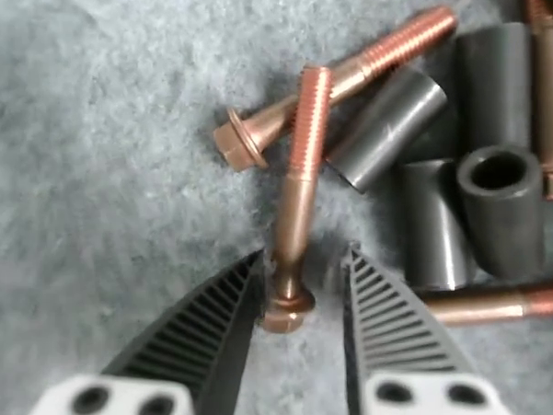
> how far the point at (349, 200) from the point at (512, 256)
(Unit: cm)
4.5 cm.
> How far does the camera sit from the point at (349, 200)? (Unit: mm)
126 mm.
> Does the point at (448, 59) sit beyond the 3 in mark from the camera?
Yes.
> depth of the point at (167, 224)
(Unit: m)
0.134 m.
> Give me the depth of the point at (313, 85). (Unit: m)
0.107 m.
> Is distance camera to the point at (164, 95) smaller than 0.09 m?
No.
